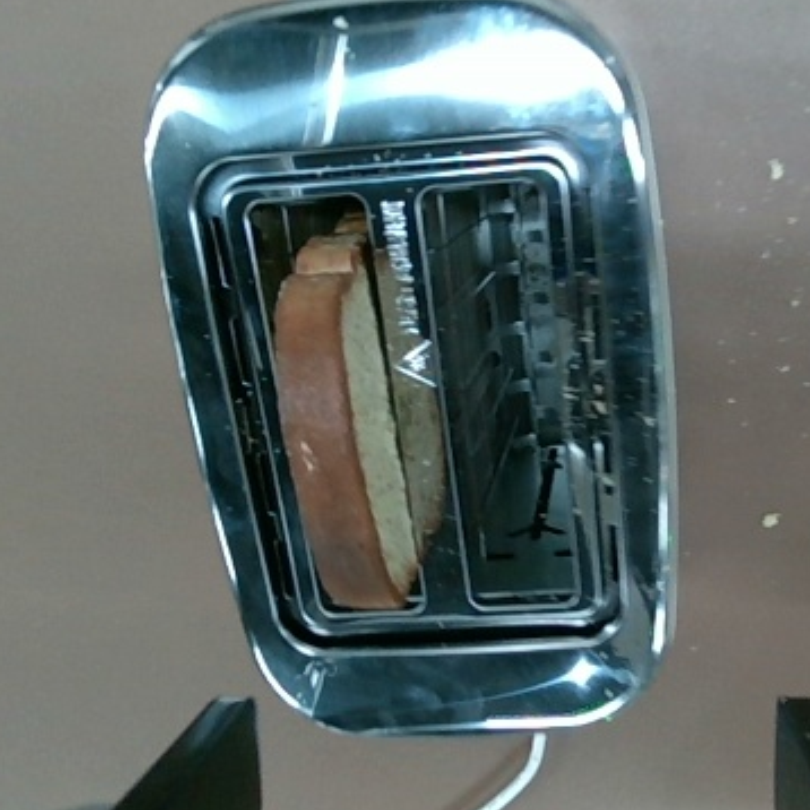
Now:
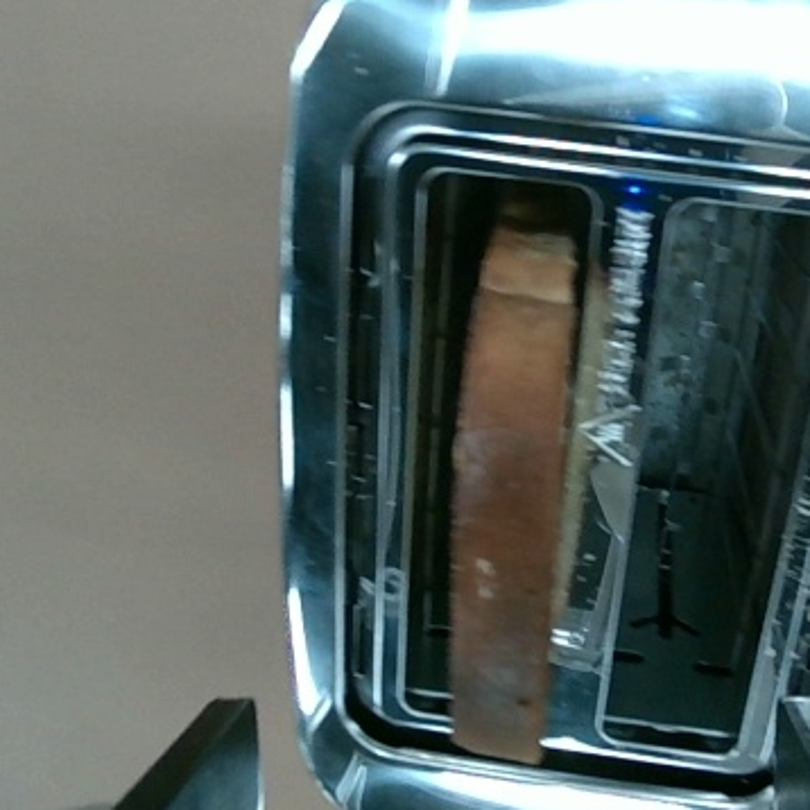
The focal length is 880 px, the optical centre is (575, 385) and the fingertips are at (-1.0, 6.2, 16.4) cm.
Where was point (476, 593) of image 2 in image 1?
[305, 469]
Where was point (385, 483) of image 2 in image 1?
[270, 437]
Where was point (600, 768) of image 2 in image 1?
[480, 632]
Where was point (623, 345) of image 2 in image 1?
[408, 298]
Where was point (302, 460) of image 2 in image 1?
[207, 431]
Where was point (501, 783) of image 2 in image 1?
[408, 661]
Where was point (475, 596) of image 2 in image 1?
[305, 471]
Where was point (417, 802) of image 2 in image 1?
[351, 690]
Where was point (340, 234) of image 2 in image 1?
[198, 260]
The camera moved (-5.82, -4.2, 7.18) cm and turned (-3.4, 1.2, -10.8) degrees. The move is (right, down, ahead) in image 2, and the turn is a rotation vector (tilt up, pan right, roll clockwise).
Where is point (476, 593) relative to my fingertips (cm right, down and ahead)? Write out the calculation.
Same point in image 1: (305, 469)
Lens distortion: small
With the camera's turn undone = (305, 469) rotated by (3.4, -1.2, 10.8) degrees = (279, 363)
Parallax in y = 363 − 593 = -230 px
Pixels from centre = 363 − 385 = -22 px
Depth = (focal length × move down − pixels from centre × move ahead) / parallax = (880 × (-4.2) − (-22) × 7.18) / (-230) = (-3696 − (-157.96)) / (-230) = -3538.04 / (-230) = 15.4 cm
Right of the camera = (x − centre x) × depth / focal length = (476 − 575) × 15.4 / 880 = -1.7 cm
Down from the camera = (y − centre y) × depth / focal length = (593 − 385) × 15.4 / 880 = 3.6 cm
From the fingertips = (right, down, depth) − fingertips = (-1.7, 3.6, 15.4) − (-1.0, 6.2, 16.4) = (-0.7, -2.6, -1.0) cm
Is that point where the fingertips would close? no
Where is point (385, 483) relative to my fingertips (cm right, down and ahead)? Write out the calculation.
Same point in image 1: (270, 437)
Lens distortion: small
With the camera's turn undone = (270, 437) rotated by (3.4, -1.2, 10.8) degrees = (250, 325)
Parallax in y = 325 − 483 = -158 px
Pixels from centre = 325 − 385 = -60 px
Depth = (focal length × move down − pixels from centre × move ahead) / parallax = (880 × (-4.2) − (-60) × 7.18) / (-158) = (-3696 − (-430.8)) / (-158) = -3265.2 / (-158) = 20.7 cm
Right of the camera = (x − centre x) × depth / focal length = (385 − 575) × 20.7 / 880 = -4.5 cm
Down from the camera = (y − centre y) × depth / focal length = (483 − 385) × 20.7 / 880 = 2.3 cm
From the fingertips = (right, down, depth) − fingertips = (-4.5, 2.3, 20.7) − (-1.0, 6.2, 16.4) = (-3.5, -3.9, 4.3) cm
Is that point where the fingertips would close? no
